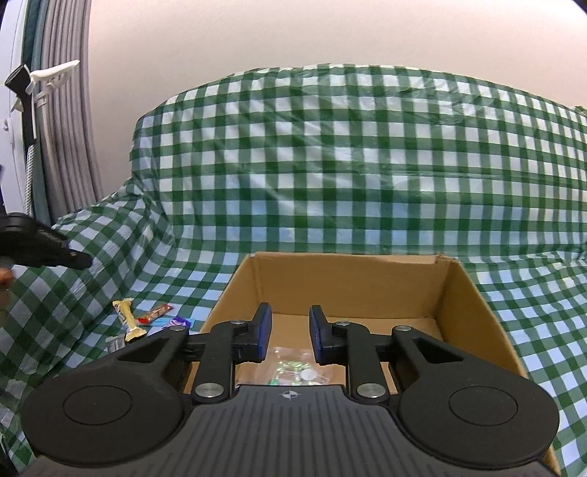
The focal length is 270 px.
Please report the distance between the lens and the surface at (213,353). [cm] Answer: about 7.5 cm
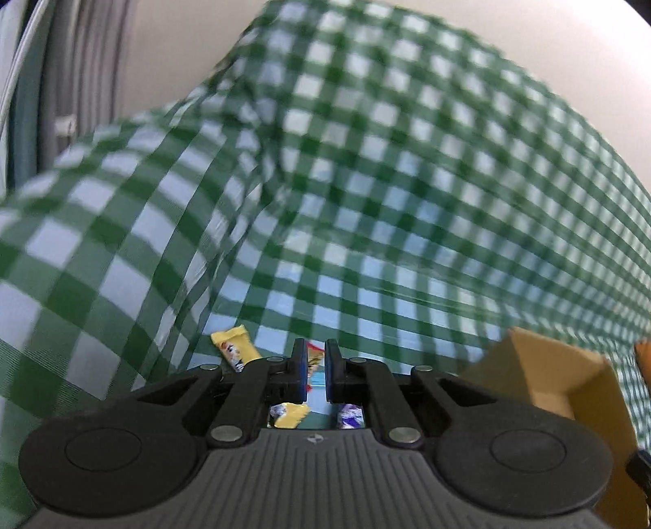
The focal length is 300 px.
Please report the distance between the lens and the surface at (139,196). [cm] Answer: about 20.5 cm
